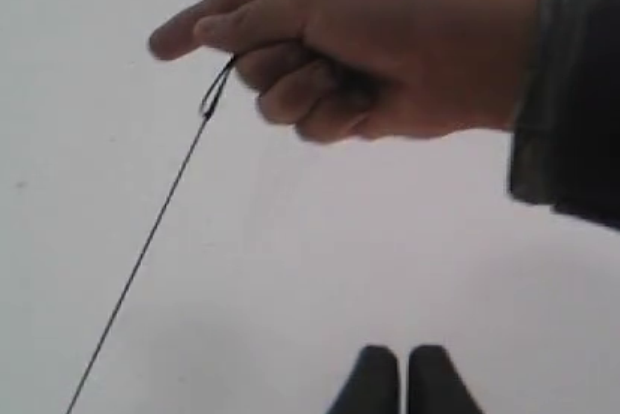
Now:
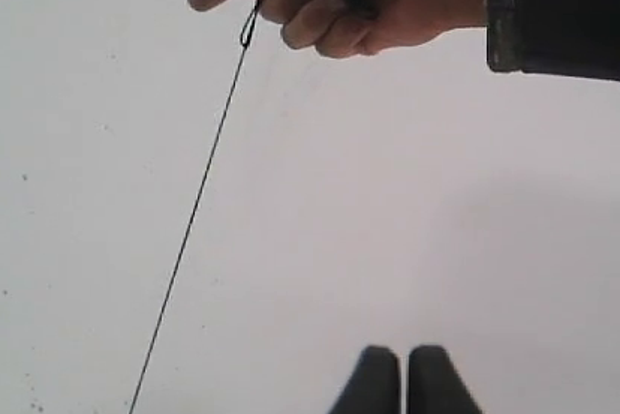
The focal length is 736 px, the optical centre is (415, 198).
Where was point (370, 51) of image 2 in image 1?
[367, 136]
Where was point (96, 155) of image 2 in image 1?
[91, 166]
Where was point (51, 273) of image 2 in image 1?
[28, 294]
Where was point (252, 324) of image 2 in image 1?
[233, 386]
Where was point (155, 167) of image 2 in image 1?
[151, 188]
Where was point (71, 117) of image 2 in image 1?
[69, 120]
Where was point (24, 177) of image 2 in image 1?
[14, 181]
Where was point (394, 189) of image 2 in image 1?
[411, 251]
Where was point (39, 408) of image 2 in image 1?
out of view
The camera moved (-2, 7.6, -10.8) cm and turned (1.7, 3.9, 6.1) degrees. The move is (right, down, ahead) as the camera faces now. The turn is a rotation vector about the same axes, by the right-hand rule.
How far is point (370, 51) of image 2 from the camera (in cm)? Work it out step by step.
Same point in image 1: (367, 136)
Lens distortion: small
With the camera's turn undone = (367, 136) rotated by (-1.7, -3.9, -6.1) degrees = (311, 166)
Shift in y = 166 - 51 = 115 px
Pixels from centre = 166 - 198 = -32 px
Depth = (focal length * move down - pixels from centre * move ahead) / shift = (736 * 7.6 - (-32) * (-10.8)) / 115 = (5593.6 - 345.6) / 115 = 5248 / 115 = 45.6 cm
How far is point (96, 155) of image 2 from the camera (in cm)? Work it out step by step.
Same point in image 1: (91, 166)
Lens distortion: small
With the camera's turn undone = (91, 166) rotated by (-1.7, -3.9, -6.1) degrees = (29, 226)
Shift in y = 226 - 155 = 71 px
Pixels from centre = 226 - 198 = 28 px
Depth = (focal length * move down - pixels from centre * move ahead) / shift = (736 * 7.6 - 28 * (-10.8)) / 71 = (5593.6 - (-302.4)) / 71 = 5896 / 71 = 83.0 cm
